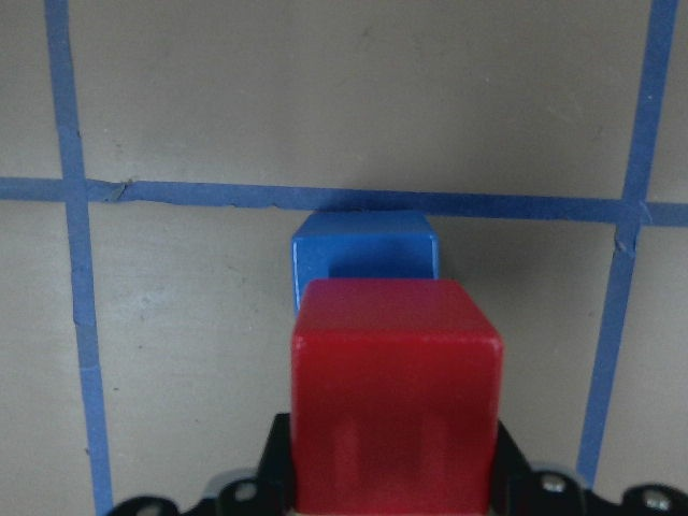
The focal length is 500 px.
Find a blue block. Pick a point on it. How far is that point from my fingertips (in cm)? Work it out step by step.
Where the fingertips would meet: at (384, 441), depth ≈ 16.0 cm
Blue block: at (367, 256), depth ≈ 16.7 cm
Forward = object depth - fingertip depth = 16.7 - 16.0 = 0.7 cm
Right of the fingertips ≈ -0.5 cm
Down from the fingertips ≈ -5.9 cm
Total distance = √(forward² + right² + down²) = √(0.7² + (-0.5)² + (-5.9)²) = 6.0 cm
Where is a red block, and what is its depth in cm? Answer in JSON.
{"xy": [395, 410], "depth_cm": 11.7}
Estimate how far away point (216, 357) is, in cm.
23.3
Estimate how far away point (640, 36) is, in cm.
19.2
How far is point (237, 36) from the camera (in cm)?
19.8
